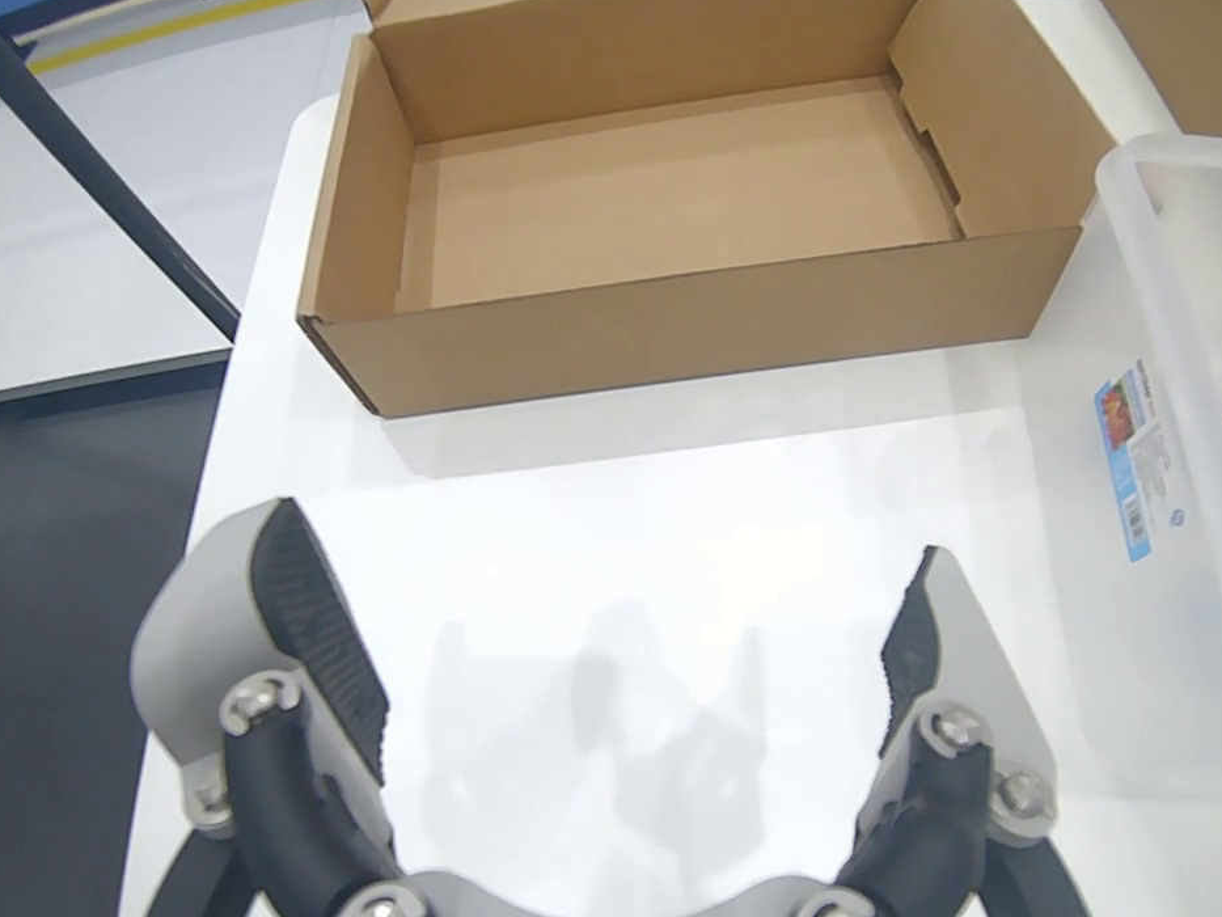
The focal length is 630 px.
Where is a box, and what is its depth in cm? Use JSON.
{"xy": [681, 102], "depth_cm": 35.9}
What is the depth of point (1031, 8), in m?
0.363
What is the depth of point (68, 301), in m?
1.014
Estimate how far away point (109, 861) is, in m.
0.381
